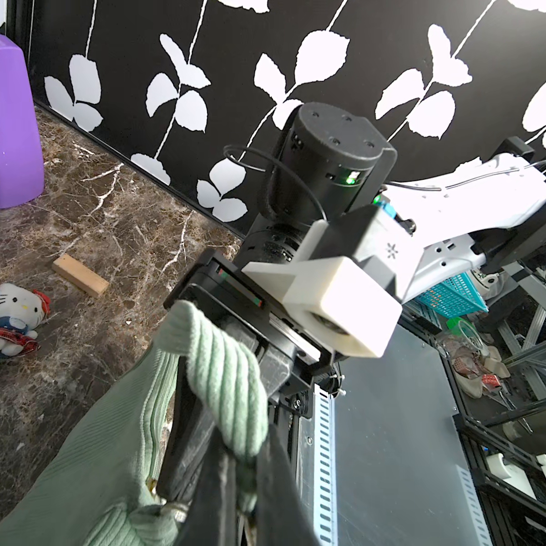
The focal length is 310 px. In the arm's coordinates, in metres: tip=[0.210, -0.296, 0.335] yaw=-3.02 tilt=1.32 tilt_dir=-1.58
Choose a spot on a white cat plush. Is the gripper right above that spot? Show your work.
White cat plush: at (4, 336)
Going straight down, the gripper lands: below the image
Gap right in the image: about -0.143 m
Gap up in the image: about 0.150 m
Image right, in the arm's axes = (cos(yaw), sin(yaw)) = (cos(-3.02), sin(-3.02)) = (-0.993, -0.121)
Image up, in the arm's axes = (-sin(yaw), cos(yaw)) = (0.121, -0.993)
Move = gap right * image right + gap up * image up = -0.143 * (-0.993, -0.121) + 0.150 * (0.121, -0.993) = (0.160, -0.132) m
Goal = tip + move = (0.210, -0.296) + (0.160, -0.132) = (0.370, -0.428) m
Distance to move = sqrt(0.160^2 + (-0.132)^2) = 0.207 m
Lined up (within 0.02 m)? 0.207 >= 0.02, so no
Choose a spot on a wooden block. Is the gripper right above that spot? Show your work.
Wooden block: at (68, 266)
Going straight down, the gripper lands: below the image
Gap right in the image: about -0.131 m
Gap up in the image: about 0.286 m
Image right, in the arm's axes = (cos(yaw), sin(yaw)) = (cos(-3.02), sin(-3.02)) = (-0.993, -0.121)
Image up, in the arm's axes = (-sin(yaw), cos(yaw)) = (0.121, -0.993)
Move = gap right * image right + gap up * image up = -0.131 * (-0.993, -0.121) + 0.286 * (0.121, -0.993) = (0.165, -0.268) m
Goal = tip + move = (0.210, -0.296) + (0.165, -0.268) = (0.375, -0.564) m
Distance to move = sqrt(0.165^2 + (-0.268)^2) = 0.315 m
Lined up (within 0.02 m)? 0.315 >= 0.02, so no
